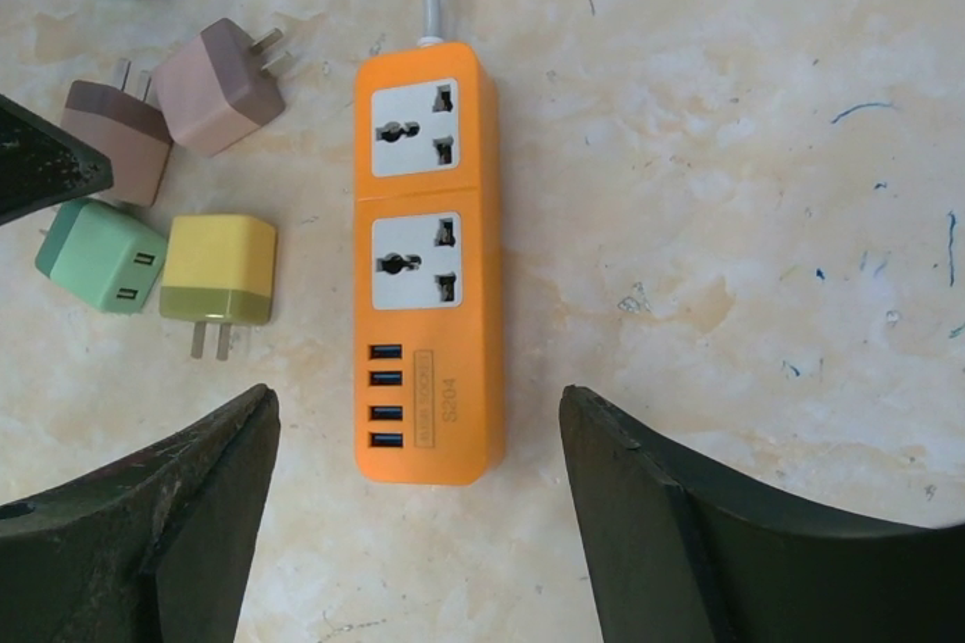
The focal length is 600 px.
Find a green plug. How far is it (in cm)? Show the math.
Pixel: (102, 254)
Edge pixels: (80, 298), (124, 214)
Apparent span = √((124 − 80)² + (298 − 214)²) = 95 px
True span ≈ 4.2 cm
Depth = focal length × true span ÷ apparent span = 600 × 4.2 ÷ 95 = 26.5 cm
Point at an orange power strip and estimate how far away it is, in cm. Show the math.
Pixel: (428, 302)
Edge pixels: (424, 48), (431, 484)
Apparent span = √((431 − 424)² + (484 − 48)²) = 436 px
True span ≈ 15.7 cm
Depth = focal length × true span ÷ apparent span = 600 × 15.7 ÷ 436 = 21.6 cm
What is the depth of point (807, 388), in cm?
20.3
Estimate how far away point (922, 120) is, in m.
0.20
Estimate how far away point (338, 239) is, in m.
0.26
